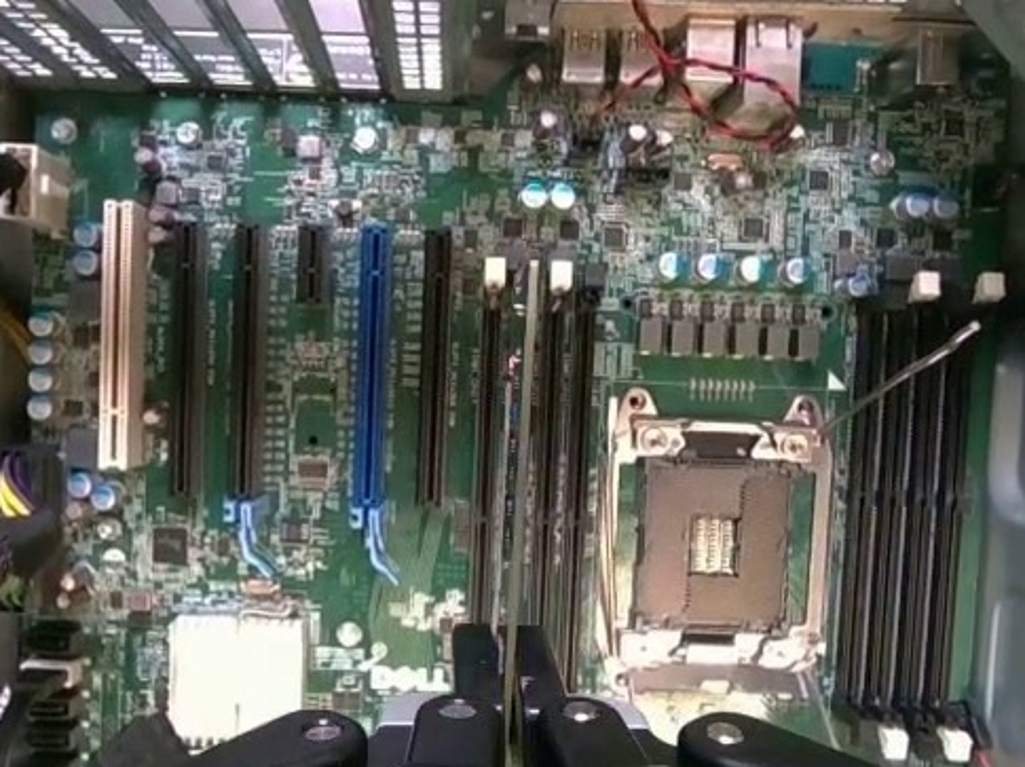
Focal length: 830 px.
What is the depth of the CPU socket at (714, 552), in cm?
27.8
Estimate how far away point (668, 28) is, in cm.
25.3
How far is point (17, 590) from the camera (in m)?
0.25
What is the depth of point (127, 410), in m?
0.27
